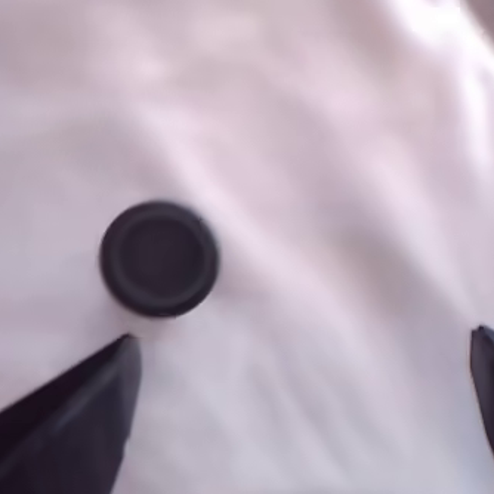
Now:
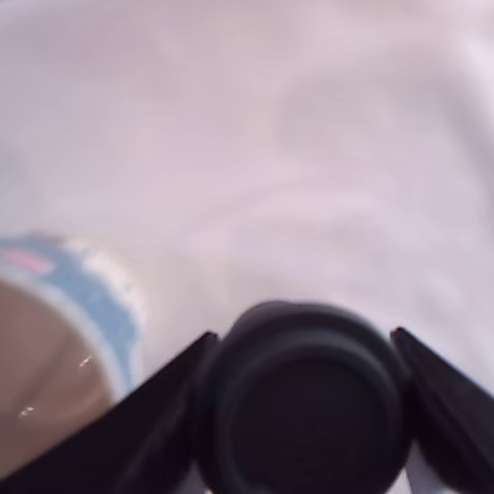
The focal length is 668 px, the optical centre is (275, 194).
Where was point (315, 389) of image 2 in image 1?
moved
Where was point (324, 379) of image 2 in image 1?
moved
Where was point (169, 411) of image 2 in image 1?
on the gripper
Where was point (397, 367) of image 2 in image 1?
on the gripper
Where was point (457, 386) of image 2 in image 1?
on the gripper
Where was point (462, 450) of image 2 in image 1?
on the gripper
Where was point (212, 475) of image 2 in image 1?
on the gripper
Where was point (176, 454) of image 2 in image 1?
on the gripper
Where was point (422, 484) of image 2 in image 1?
on the gripper
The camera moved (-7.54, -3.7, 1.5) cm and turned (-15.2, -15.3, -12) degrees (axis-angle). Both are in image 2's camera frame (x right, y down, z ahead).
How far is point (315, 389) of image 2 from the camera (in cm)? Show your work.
Match in image 1: it moved, so can't triangulate
Estimated depth: about 9.8 cm
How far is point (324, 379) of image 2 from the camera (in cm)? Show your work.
Match in image 1: it moved, so can't triangulate
Estimated depth: about 9.8 cm
